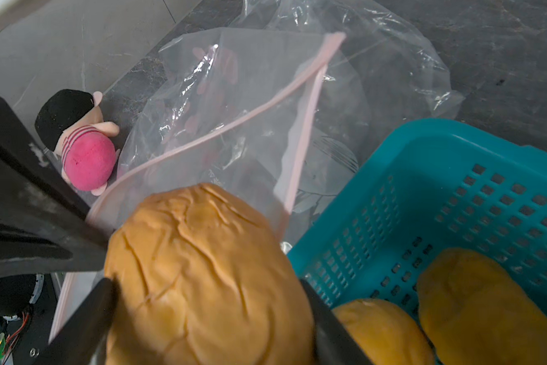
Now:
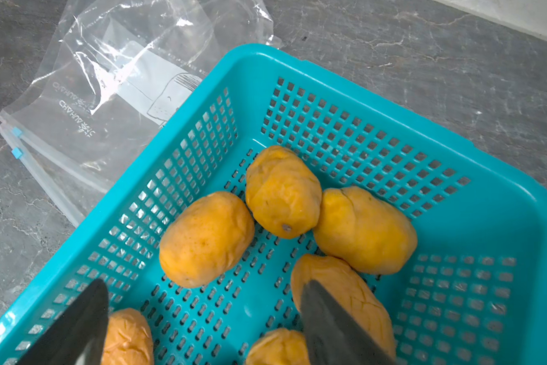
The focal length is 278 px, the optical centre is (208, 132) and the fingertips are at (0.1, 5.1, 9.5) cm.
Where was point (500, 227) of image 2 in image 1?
out of view
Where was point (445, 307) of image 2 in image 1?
out of view
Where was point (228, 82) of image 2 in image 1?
[394, 167]
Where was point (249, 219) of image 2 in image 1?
[428, 354]
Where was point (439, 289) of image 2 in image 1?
out of view
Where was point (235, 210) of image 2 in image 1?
[407, 339]
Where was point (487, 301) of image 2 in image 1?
out of view
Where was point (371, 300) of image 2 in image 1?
out of view
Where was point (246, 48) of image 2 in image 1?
[425, 124]
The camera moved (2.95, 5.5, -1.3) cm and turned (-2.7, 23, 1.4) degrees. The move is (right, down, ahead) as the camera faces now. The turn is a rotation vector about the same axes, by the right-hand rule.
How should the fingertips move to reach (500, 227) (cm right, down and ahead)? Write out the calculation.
In image 1: out of view, so can't triangulate
Estimated depth ≈ 19.9 cm
Right of the camera ≈ 20.9 cm
Down from the camera ≈ 6.3 cm
Offset = (right, down, depth) − fingertips = (20.9, 6.3, 19.9) − (0.1, 5.1, 9.5) = (20.8, 1.2, 10.4) cm
Between the fingers? no
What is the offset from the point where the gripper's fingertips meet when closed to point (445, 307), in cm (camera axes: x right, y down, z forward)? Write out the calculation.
In image 1: out of view, so can't triangulate
Estimated depth ≈ 20.4 cm
Right of the camera ≈ 17.4 cm
Down from the camera ≈ 12.0 cm
Offset = (right, down, depth) − fingertips = (17.4, 12.0, 20.4) − (0.1, 5.1, 9.5) = (17.3, 6.9, 10.9) cm
Between the fingers? no
